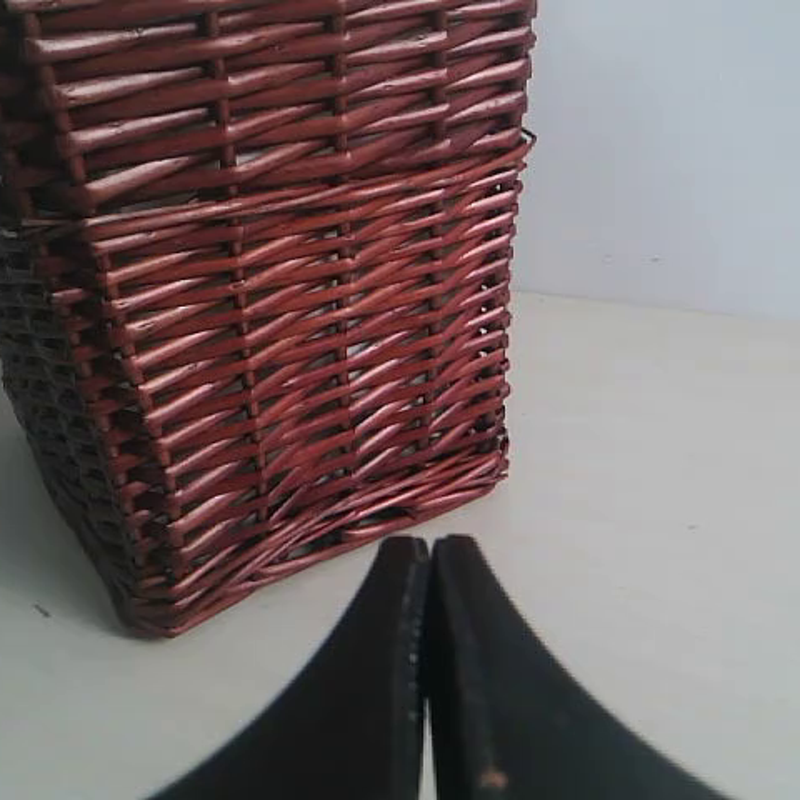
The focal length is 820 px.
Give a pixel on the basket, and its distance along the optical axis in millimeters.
(247, 284), 315 mm
